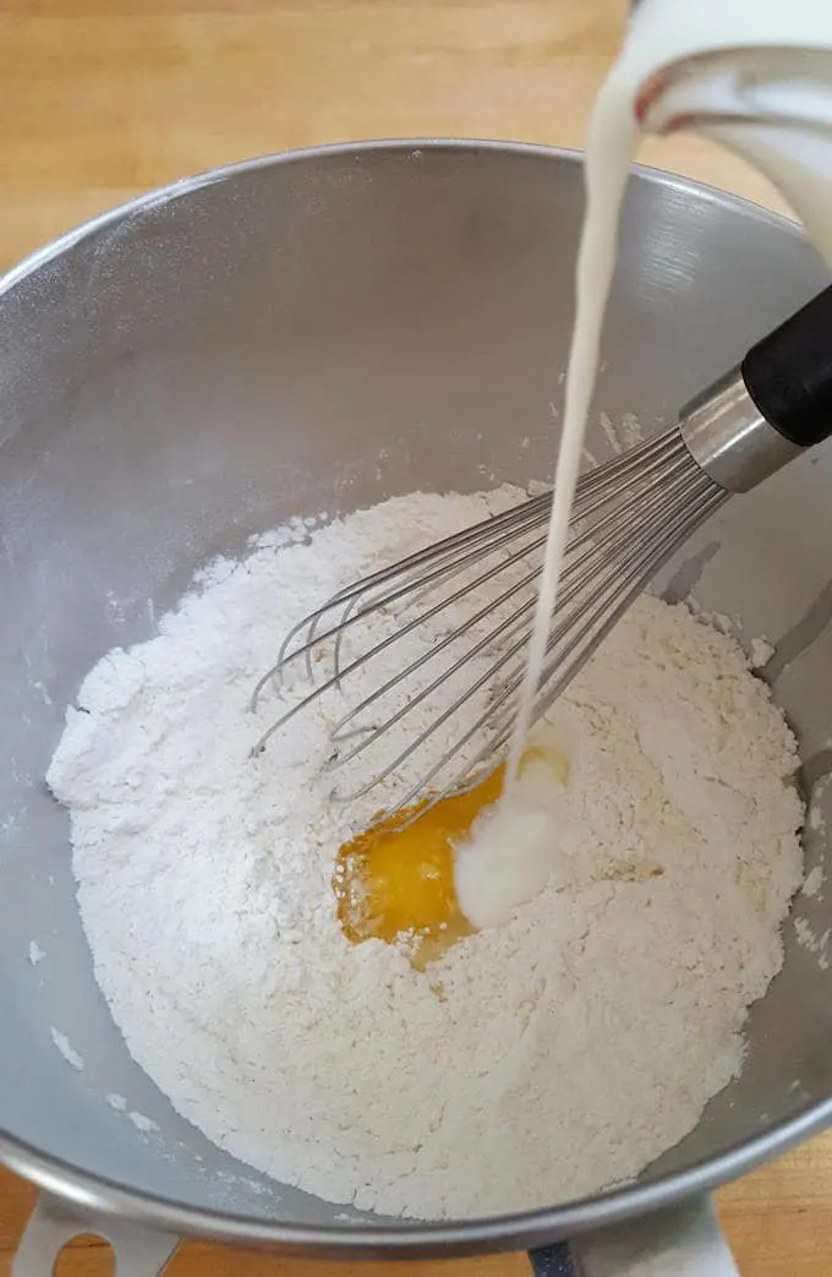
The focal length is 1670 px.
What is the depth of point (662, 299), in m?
0.425
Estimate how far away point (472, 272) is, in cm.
43.6
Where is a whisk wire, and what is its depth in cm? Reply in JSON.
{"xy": [485, 622], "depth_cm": 46.1}
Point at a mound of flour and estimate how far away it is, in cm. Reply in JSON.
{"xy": [498, 1004], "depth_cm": 40.3}
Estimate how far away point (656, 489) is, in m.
0.371
